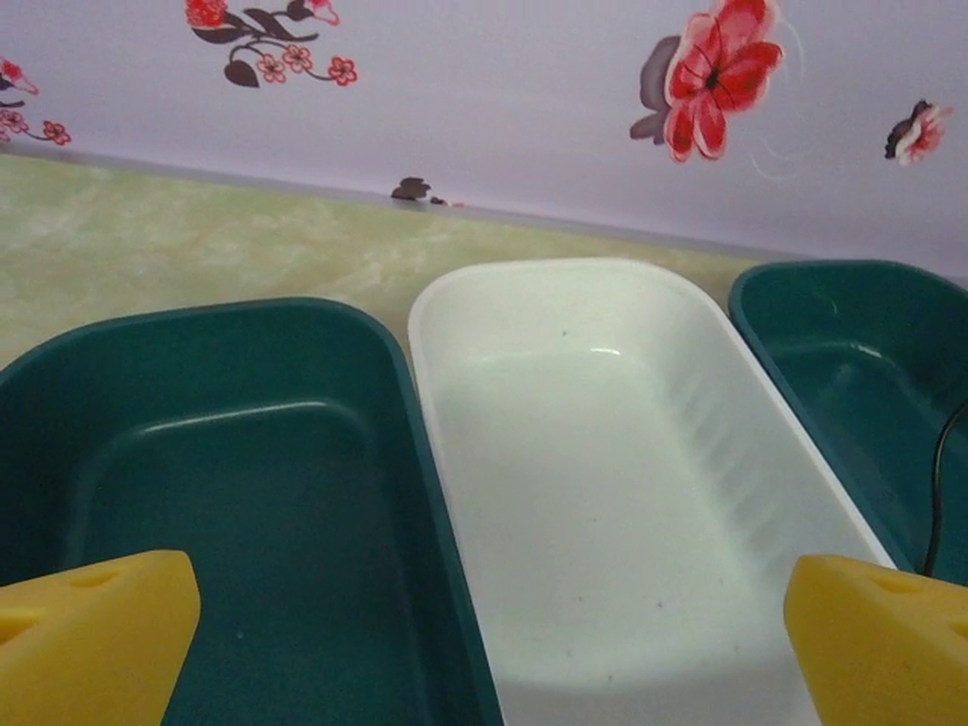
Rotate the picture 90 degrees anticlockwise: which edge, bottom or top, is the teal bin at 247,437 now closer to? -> bottom
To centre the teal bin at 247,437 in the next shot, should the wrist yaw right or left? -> left
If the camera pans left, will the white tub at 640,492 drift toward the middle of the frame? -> no
